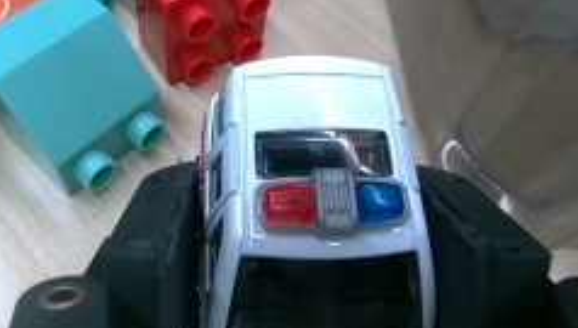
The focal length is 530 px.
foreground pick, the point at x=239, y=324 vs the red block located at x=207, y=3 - The point at x=239, y=324
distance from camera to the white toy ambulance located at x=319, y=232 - 0.08m
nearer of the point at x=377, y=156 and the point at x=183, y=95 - The point at x=377, y=156
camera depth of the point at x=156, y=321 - 0.07m
